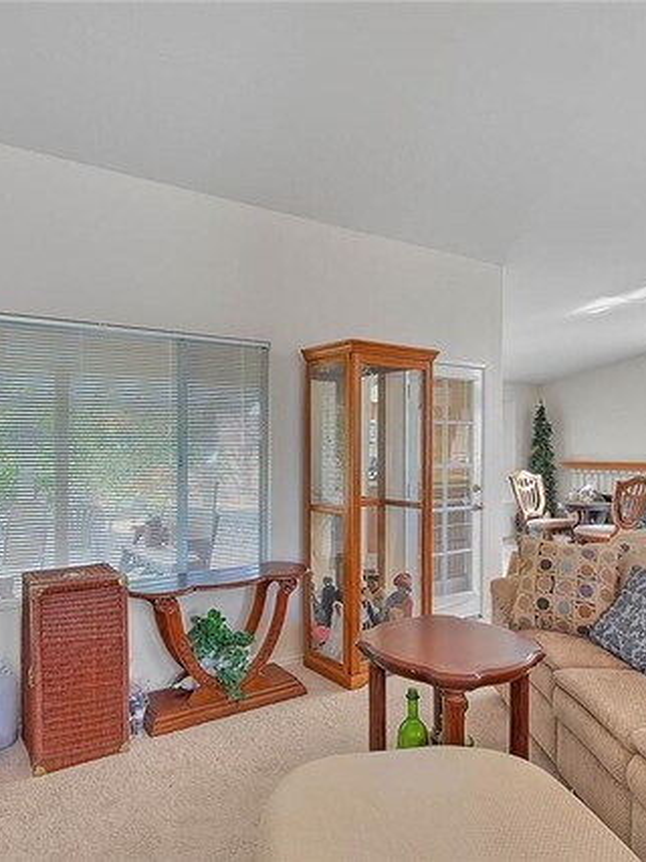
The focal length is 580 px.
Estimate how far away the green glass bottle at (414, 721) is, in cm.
200.0
